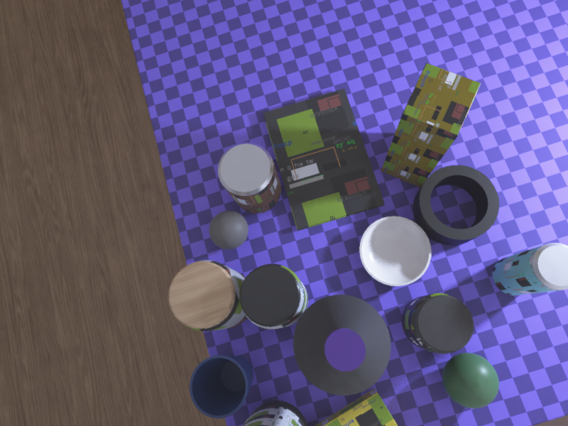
How far is the spot at pixel <276, 261> from me, looking through this camera in metres? Answer: 0.662
So how far away from us is the jar located at <272, 297> in this picture in metres? Answer: 0.502
Straight-line distance, the jar located at <272, 297> to the bowl located at <395, 250> in metres? Answer: 0.228
